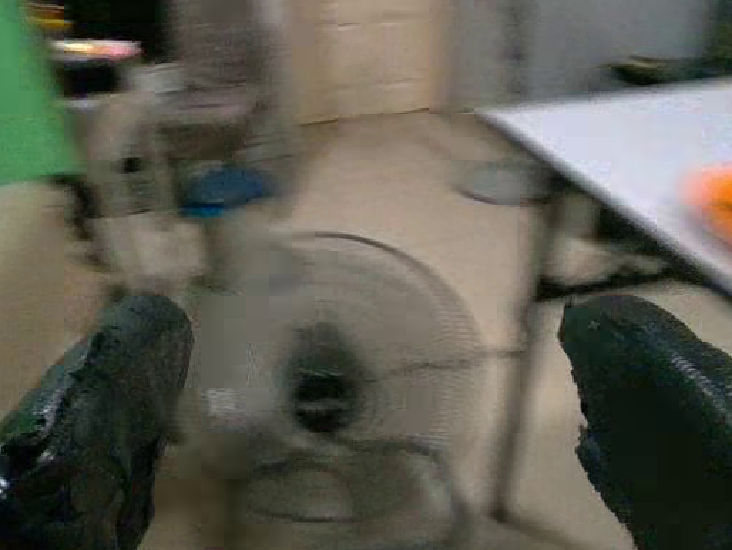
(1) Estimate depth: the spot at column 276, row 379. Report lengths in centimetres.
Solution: Its depth is about 85.9cm.
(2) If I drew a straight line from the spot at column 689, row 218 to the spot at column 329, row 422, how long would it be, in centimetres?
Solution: ~58.9cm
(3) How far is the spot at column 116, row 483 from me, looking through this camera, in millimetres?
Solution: It's 68mm away.
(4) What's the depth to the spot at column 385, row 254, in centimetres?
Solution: Depth: 85.1cm.
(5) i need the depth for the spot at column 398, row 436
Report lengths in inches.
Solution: 34.8in from the camera.
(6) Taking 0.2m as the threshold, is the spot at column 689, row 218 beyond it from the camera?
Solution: yes
